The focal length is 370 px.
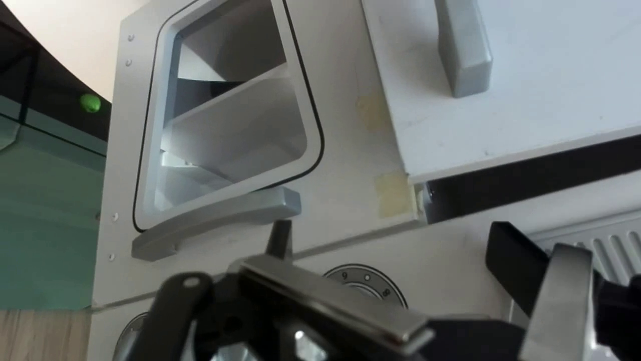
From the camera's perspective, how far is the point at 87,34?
1.674 ft

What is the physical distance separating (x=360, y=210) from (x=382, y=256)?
30 millimetres

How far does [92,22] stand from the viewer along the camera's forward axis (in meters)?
0.493

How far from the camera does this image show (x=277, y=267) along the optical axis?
106mm

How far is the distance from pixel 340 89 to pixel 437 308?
0.496ft

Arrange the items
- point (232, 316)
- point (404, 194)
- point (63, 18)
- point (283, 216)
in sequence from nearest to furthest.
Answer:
point (232, 316)
point (404, 194)
point (283, 216)
point (63, 18)

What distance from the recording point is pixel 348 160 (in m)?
0.234

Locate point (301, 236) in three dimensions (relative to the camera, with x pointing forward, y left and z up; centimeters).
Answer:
(23.1, 1.3, -3.4)

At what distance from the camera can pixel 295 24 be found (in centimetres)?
29.3

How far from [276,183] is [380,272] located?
90mm

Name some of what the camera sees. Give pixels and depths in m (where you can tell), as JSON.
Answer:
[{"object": "knob", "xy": [364, 281], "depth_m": 0.207}, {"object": "handle", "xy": [466, 54]}]

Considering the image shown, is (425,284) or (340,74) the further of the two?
(340,74)

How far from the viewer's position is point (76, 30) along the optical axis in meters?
0.504

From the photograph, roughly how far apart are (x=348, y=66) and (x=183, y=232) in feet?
0.526

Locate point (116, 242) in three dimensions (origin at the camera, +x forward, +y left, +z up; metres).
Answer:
(0.307, 0.171, -0.050)

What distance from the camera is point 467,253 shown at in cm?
18.6

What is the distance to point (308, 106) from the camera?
0.265 meters

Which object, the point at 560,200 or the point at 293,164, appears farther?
the point at 293,164
